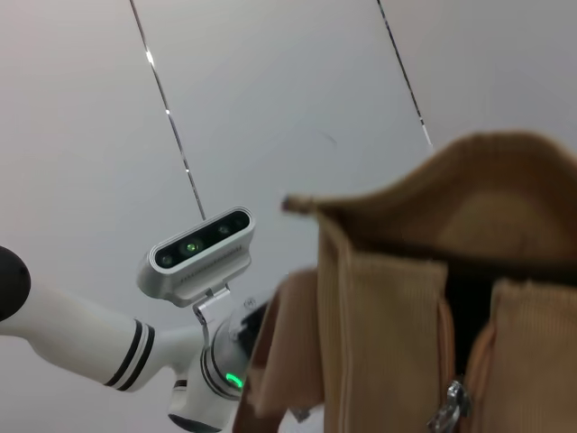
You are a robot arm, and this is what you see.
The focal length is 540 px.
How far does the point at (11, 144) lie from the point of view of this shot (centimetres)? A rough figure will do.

Around 74 centimetres

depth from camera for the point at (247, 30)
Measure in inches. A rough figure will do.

Around 34 inches

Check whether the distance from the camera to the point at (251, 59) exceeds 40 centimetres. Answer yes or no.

Yes

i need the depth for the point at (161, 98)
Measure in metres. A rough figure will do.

Around 0.80 metres

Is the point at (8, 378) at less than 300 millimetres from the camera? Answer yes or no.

No

